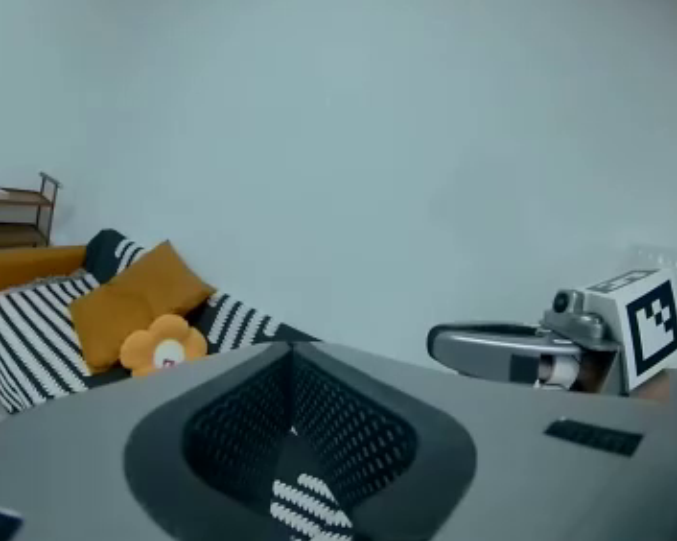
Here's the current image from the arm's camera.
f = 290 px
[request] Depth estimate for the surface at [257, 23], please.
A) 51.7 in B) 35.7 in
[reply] B) 35.7 in
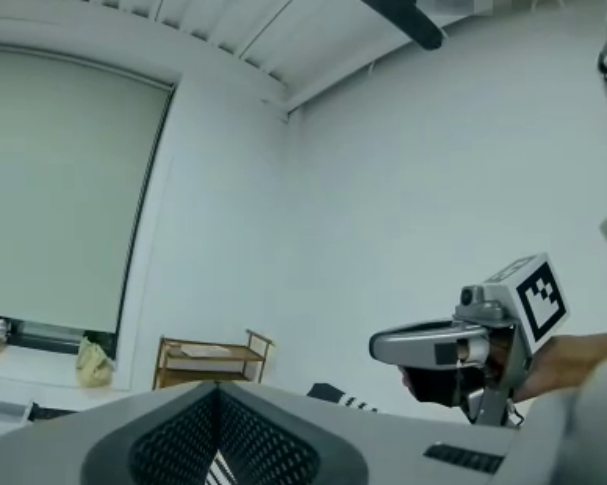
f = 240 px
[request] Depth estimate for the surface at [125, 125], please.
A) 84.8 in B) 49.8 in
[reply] B) 49.8 in
